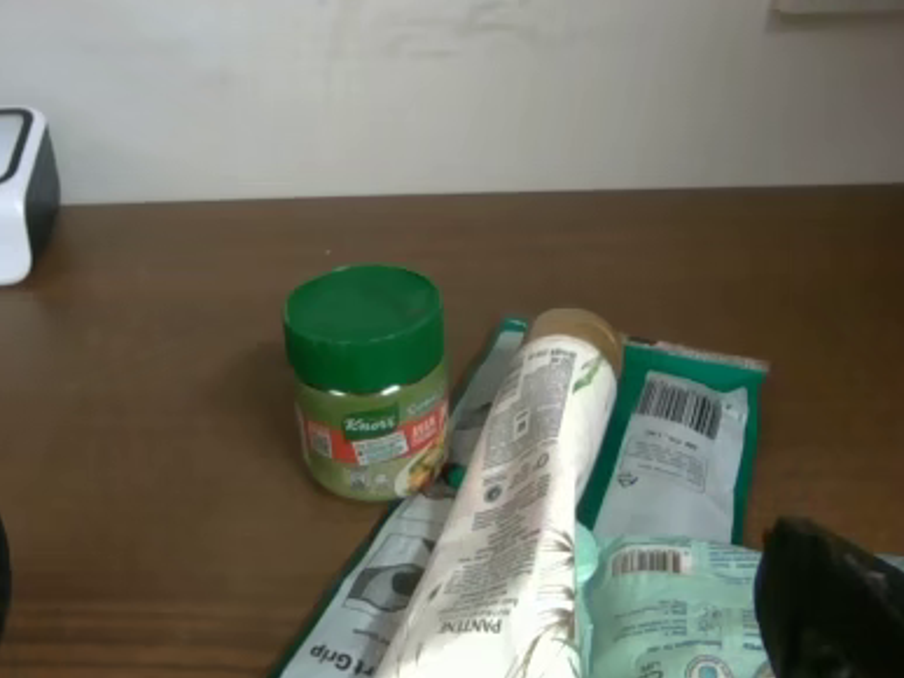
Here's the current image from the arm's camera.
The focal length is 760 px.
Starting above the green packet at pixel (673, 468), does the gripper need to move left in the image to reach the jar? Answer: Yes.
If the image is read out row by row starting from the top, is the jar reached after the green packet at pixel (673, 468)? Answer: No.
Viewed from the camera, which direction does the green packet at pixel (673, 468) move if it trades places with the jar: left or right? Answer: Left.
